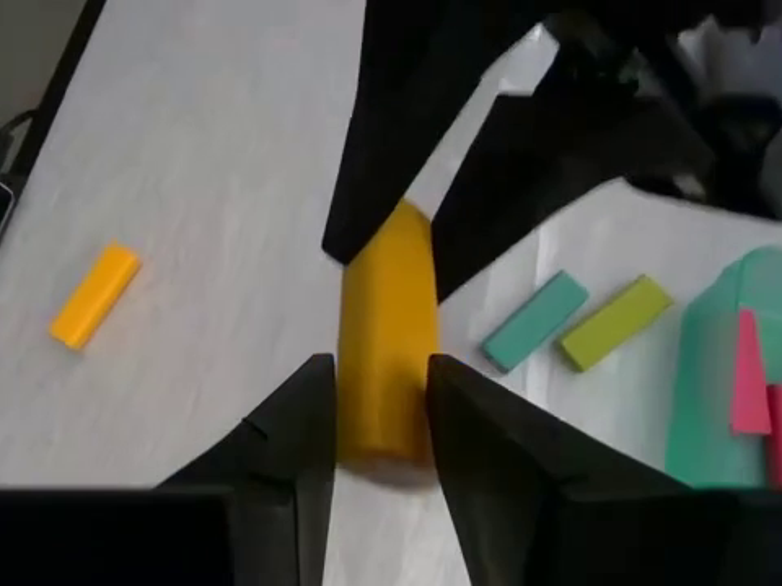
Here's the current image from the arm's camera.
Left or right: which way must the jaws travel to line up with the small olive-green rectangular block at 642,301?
right

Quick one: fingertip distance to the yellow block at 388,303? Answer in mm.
19 mm

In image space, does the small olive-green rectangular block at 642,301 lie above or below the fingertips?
above

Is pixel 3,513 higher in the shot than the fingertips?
no

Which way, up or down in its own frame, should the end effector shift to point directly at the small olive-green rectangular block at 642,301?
down

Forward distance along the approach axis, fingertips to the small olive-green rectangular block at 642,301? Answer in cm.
21.4 cm

